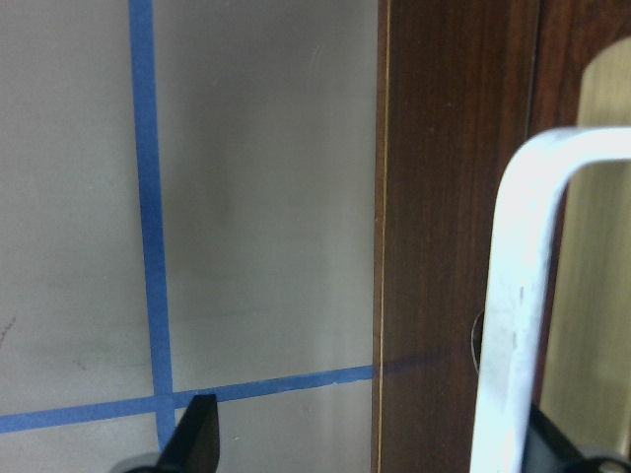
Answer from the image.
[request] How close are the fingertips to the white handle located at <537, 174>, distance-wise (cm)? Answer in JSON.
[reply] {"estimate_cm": 9.8}
